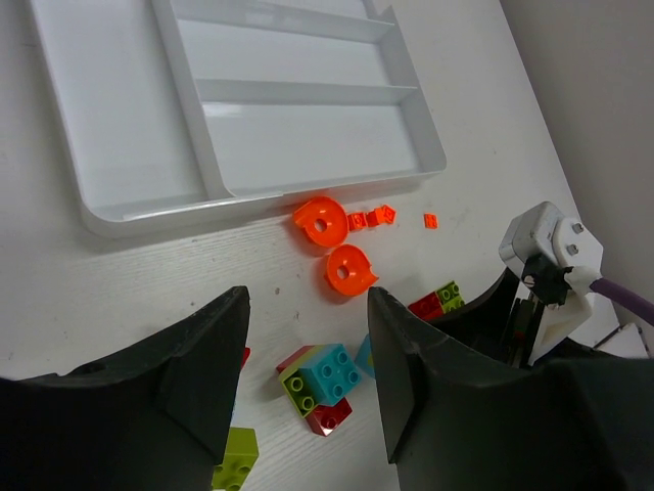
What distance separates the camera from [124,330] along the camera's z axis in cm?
26.9

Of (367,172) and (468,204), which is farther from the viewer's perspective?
(468,204)

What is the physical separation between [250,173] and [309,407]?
0.196m

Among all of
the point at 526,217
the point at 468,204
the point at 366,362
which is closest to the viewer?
the point at 526,217

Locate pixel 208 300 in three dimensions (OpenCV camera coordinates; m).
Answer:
(-0.091, 0.037, 0.304)

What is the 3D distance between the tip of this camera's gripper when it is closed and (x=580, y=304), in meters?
0.162

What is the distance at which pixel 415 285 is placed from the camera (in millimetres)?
421

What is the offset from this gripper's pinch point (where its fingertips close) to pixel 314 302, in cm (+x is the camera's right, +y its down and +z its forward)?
(-0.7, 2.9, 20.3)

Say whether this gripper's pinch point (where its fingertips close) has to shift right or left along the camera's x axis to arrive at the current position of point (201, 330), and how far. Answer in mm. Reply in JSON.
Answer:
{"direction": "left", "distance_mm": 25}

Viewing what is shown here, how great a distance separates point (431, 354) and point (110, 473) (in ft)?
0.199

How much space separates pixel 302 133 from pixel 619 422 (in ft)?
1.245

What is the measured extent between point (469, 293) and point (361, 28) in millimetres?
323

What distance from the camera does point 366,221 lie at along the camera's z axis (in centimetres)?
40.4

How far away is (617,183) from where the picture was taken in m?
0.639

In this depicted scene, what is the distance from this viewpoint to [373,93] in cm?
42.7

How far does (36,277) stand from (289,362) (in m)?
0.181

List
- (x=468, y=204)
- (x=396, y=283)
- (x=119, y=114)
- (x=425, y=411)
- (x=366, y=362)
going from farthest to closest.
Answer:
(x=468, y=204), (x=396, y=283), (x=366, y=362), (x=119, y=114), (x=425, y=411)

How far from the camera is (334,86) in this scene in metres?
0.387

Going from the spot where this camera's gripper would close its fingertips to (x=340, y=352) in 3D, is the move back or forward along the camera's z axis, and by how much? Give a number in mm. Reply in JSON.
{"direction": "forward", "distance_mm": 137}

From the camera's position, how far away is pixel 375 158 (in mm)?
431

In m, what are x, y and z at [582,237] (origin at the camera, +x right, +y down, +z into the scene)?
(0.138, -0.007, 0.215)

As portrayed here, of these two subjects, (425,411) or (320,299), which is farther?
(320,299)

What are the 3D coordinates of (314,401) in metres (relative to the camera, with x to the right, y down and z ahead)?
(-0.011, 0.108, 0.288)

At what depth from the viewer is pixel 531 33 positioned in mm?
697

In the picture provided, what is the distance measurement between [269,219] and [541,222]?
214mm

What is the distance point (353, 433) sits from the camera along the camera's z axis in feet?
1.123

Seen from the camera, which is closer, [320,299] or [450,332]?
[450,332]
